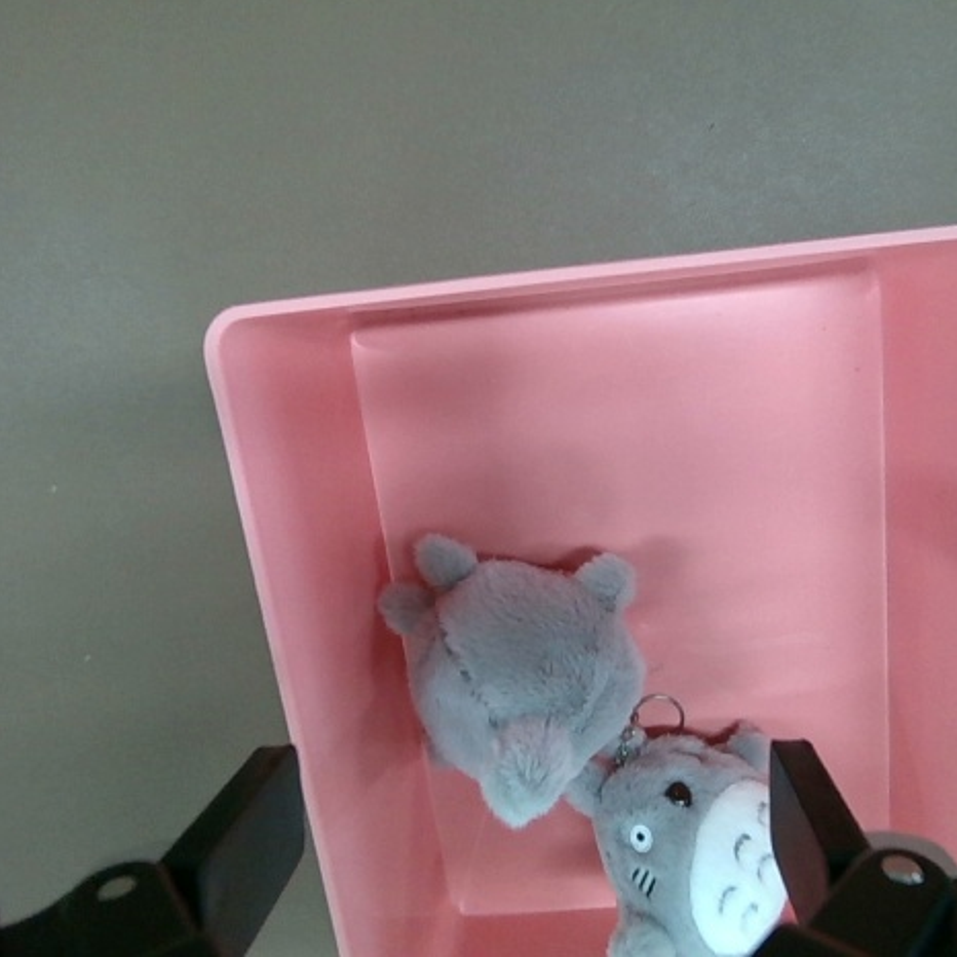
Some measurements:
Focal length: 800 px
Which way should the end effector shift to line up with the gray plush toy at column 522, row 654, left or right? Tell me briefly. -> Should be left.
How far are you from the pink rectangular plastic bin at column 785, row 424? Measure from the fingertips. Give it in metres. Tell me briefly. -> Roughly 0.206 m.
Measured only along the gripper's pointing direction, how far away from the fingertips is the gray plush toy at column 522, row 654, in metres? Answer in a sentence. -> It's 0.126 m.
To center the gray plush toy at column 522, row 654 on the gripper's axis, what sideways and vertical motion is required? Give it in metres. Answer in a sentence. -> The gripper should go 0.012 m to the left and 0.023 m down.
